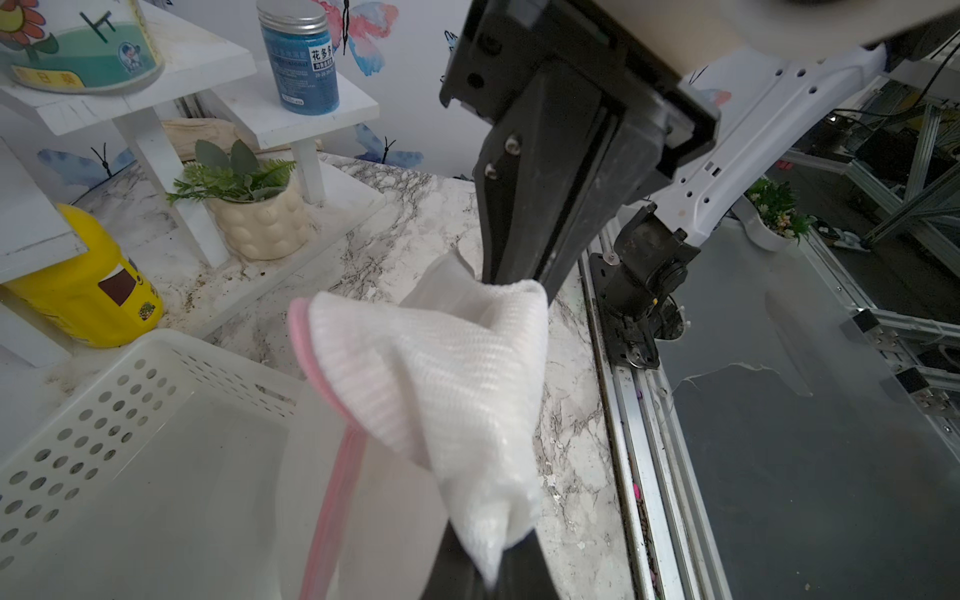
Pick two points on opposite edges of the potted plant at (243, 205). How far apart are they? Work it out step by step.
True size: about 10.4 cm
Edges: (226, 237), (268, 160)
Apparent size = sqrt((268 - 226)^2 + (237 - 160)^2) = 88 px
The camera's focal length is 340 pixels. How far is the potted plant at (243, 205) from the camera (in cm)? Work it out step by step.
Distance = focal length * true size / apparent size = 340 * 10.4 / 88 = 40.2 cm
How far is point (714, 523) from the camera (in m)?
0.360
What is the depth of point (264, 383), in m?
0.293
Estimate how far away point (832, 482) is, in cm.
41.6
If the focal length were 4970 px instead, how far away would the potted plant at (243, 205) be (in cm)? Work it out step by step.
Distance = focal length * true size / apparent size = 4970 * 10.4 / 88 = 587.4 cm
